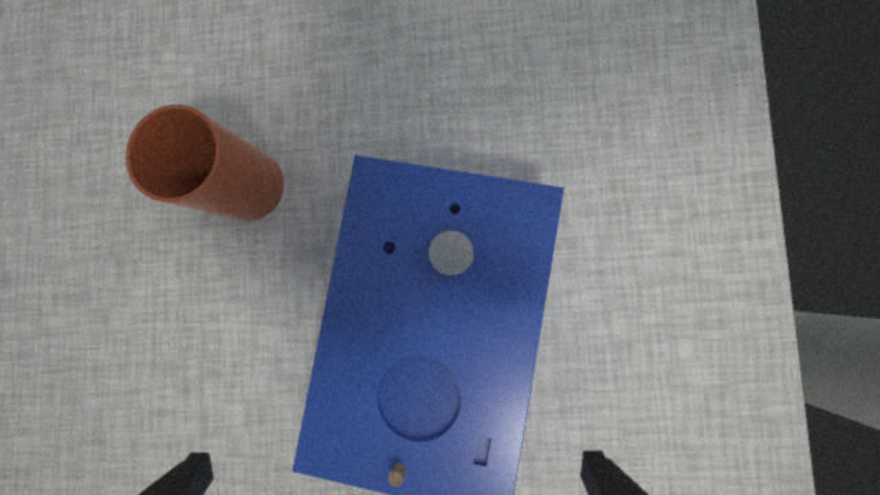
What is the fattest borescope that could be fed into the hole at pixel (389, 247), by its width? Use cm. 0.6 centimeters
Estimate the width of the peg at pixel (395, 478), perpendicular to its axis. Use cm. 0.7 centimeters
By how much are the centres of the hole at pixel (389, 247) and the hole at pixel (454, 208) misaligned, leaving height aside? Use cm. 3.7 centimeters
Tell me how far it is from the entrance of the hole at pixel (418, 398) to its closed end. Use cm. 0.4 centimeters
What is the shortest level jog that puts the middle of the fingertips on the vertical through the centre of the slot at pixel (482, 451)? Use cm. 3.8 centimeters
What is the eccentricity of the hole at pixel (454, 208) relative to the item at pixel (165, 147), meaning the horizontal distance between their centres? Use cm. 13.3 centimeters
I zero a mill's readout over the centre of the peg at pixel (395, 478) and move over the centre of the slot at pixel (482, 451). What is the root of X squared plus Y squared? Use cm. 3.9 centimeters
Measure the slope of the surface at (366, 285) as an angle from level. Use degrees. 0 degrees
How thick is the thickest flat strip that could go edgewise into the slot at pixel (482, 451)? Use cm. 0.6 centimeters
